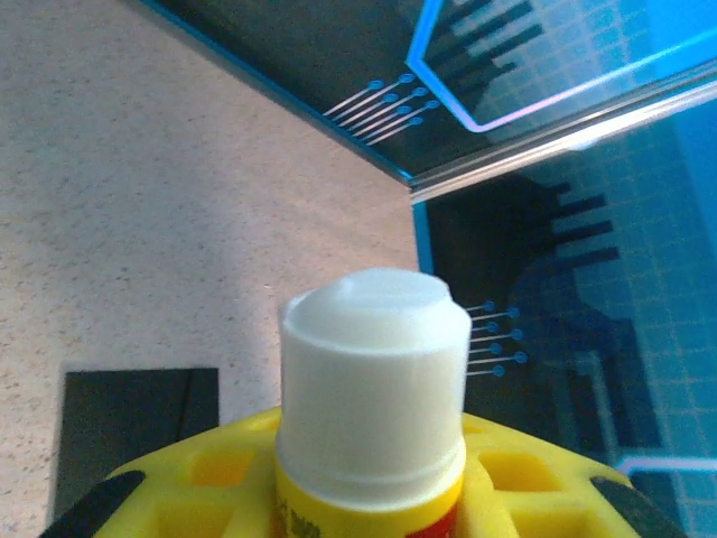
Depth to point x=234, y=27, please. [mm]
491

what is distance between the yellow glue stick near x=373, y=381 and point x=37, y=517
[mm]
338

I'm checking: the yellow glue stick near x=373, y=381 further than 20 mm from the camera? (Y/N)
Y.

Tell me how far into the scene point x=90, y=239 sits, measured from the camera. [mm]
334

